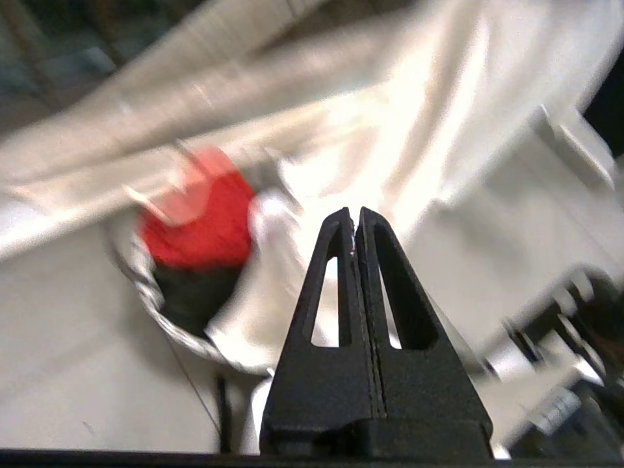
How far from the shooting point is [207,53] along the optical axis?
0.880m

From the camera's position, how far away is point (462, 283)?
113.9 cm

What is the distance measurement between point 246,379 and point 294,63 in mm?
735

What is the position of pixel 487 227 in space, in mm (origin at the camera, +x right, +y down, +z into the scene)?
(516, -18, 1233)

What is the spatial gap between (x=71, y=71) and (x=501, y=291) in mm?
1136

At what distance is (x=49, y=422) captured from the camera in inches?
32.56

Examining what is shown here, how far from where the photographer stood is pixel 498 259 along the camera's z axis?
1198mm

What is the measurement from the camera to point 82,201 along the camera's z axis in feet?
3.019

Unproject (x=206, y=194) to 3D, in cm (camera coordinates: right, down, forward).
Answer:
(-17.3, -6.4, 68.7)

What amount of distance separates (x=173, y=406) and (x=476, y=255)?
87.2 cm

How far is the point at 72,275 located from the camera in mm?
957

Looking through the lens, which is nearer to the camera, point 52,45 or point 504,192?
point 52,45

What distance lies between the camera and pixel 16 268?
0.935 m

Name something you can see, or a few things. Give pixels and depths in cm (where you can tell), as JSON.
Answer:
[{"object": "black garment", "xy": [192, 296], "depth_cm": 65.4}, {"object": "red cloth", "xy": [201, 218], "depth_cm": 67.7}, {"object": "laundry basket", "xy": [143, 286]}]

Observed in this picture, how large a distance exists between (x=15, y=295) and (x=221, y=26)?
726mm

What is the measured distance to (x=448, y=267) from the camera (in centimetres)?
115.1

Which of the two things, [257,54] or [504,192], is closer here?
[257,54]

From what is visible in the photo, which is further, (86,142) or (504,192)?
(504,192)
